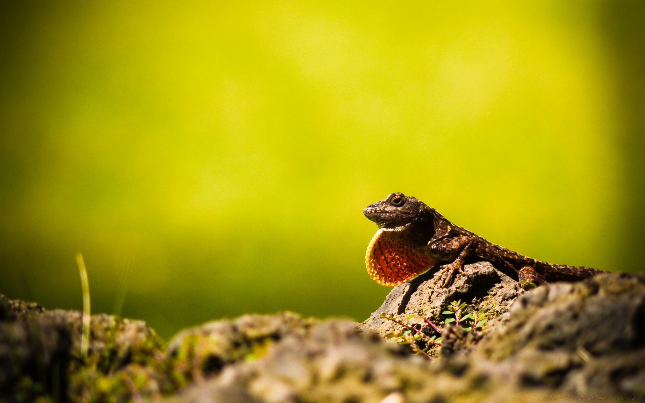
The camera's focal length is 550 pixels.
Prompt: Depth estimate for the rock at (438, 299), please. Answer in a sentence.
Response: From the viewpoint of this photo, the rock at (438, 299) is 15.0 cm away.

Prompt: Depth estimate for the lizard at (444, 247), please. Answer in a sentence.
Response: From the viewpoint of this photo, the lizard at (444, 247) is 16.6 cm away.

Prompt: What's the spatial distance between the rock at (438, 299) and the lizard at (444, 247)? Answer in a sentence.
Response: Going straight from the rock at (438, 299) to the lizard at (444, 247) covers 2.1 cm.

